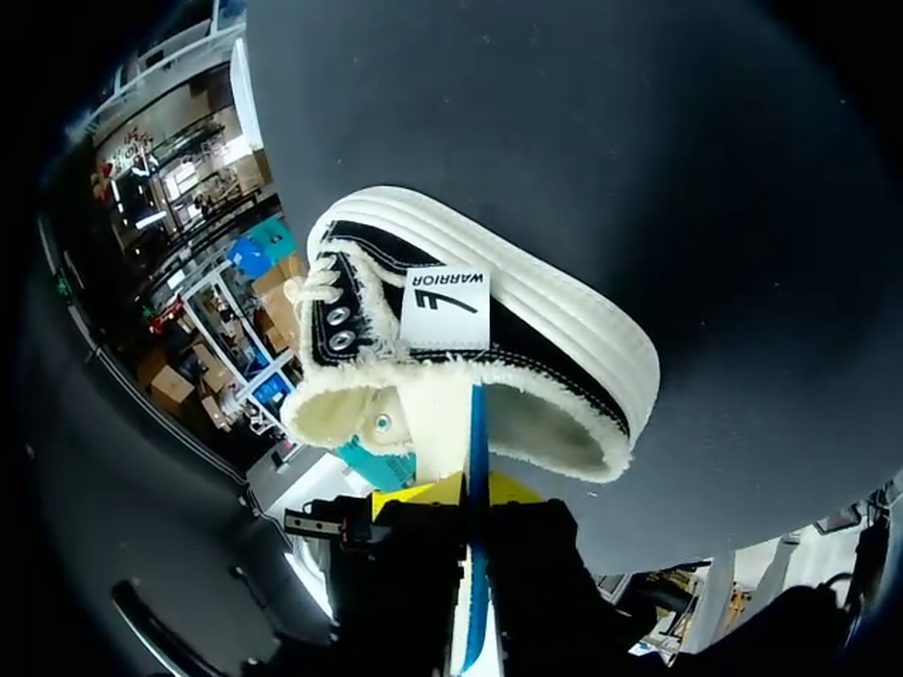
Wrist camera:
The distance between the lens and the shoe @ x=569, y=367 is 11 centimeters.
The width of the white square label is 3 centimeters.
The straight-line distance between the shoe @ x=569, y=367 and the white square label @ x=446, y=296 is 5 centimeters.
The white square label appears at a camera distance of 12 centimeters.
